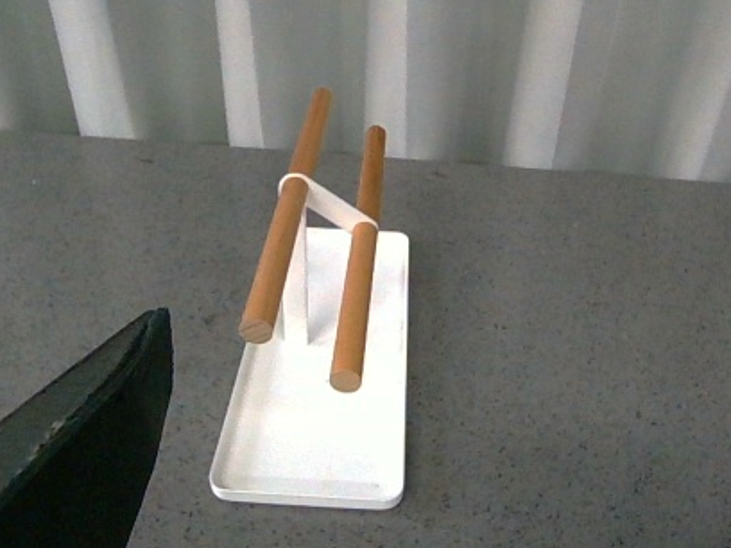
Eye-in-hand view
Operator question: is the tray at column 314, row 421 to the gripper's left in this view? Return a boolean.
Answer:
true
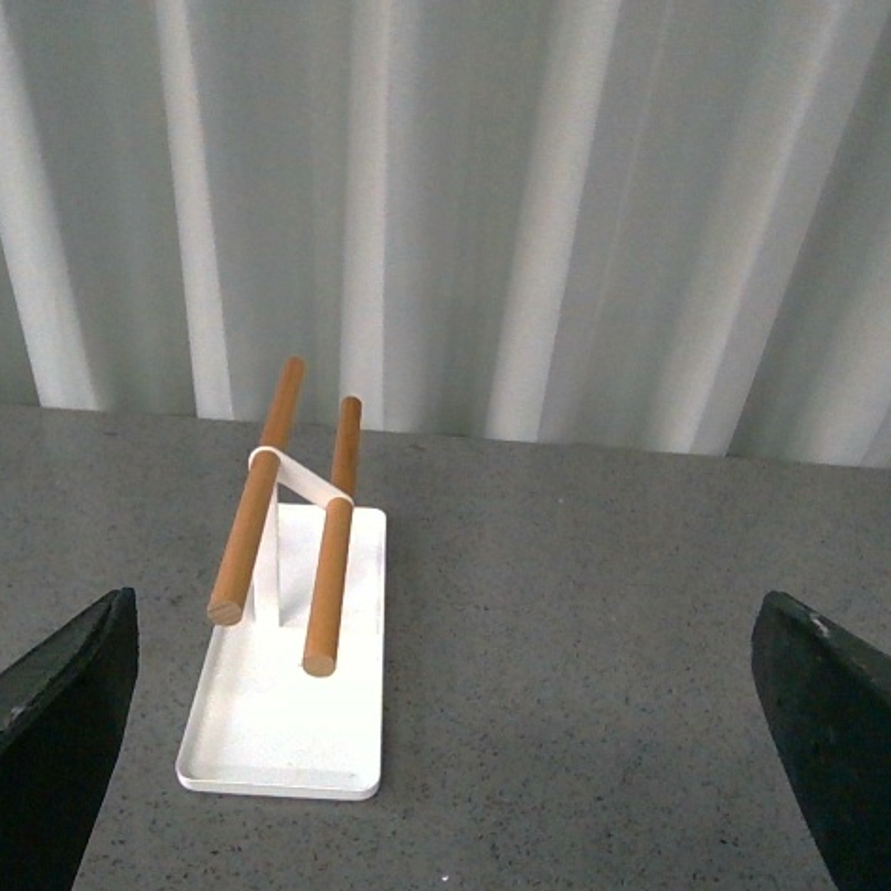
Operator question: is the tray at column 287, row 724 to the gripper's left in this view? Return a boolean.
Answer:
true
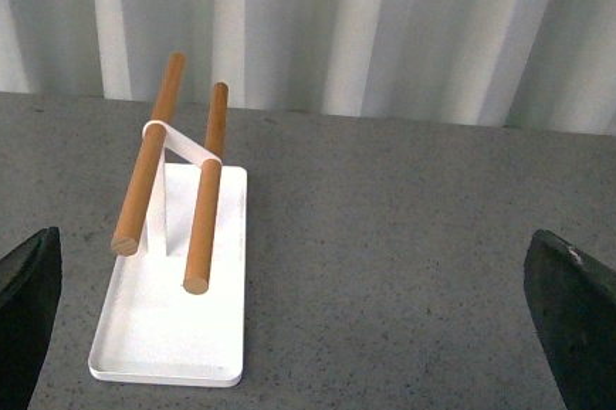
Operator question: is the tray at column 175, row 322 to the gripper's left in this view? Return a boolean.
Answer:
true
